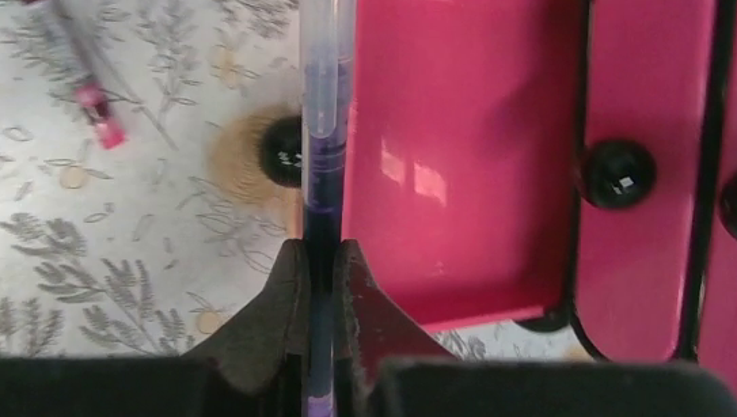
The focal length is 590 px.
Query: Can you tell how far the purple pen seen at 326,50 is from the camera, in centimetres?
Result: 11.3 cm
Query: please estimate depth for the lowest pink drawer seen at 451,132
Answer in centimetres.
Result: 30.0 cm
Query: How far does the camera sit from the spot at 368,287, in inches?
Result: 4.2 in
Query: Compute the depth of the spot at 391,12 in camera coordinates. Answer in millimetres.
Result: 269 mm
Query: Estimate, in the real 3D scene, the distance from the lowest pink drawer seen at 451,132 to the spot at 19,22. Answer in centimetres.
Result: 19.8 cm
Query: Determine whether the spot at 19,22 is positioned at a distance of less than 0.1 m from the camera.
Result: nope
